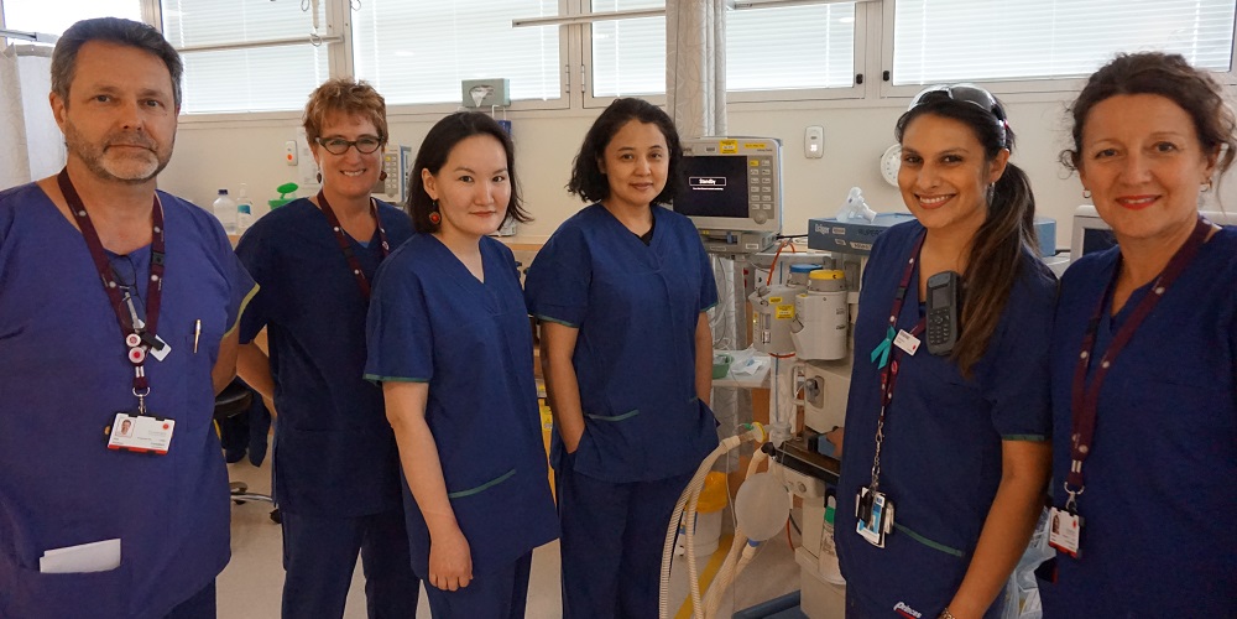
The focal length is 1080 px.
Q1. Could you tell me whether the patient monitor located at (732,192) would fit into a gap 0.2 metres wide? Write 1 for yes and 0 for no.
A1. 0

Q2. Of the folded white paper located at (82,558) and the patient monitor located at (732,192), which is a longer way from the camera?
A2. the patient monitor

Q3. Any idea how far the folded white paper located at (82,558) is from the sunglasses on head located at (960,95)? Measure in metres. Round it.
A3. around 1.5 metres

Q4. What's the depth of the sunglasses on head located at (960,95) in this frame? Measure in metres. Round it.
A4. around 1.6 metres

